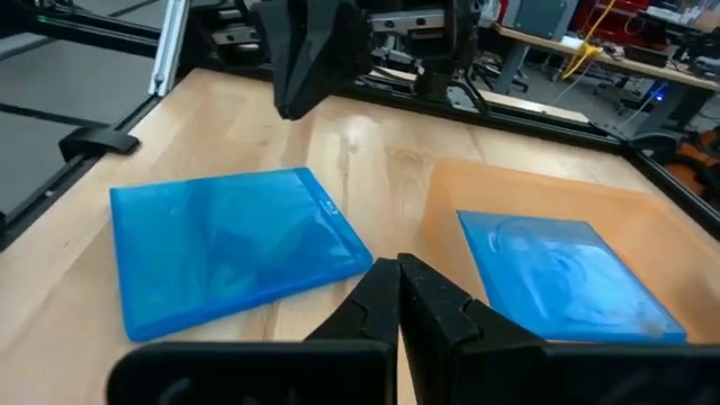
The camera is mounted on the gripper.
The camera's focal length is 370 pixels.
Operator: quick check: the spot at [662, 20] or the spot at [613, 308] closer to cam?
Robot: the spot at [613, 308]
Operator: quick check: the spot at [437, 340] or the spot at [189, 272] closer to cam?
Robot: the spot at [437, 340]
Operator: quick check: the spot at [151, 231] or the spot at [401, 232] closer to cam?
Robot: the spot at [151, 231]
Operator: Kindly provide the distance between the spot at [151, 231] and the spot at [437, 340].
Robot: 0.260 m
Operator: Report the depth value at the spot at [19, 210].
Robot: 0.268 m
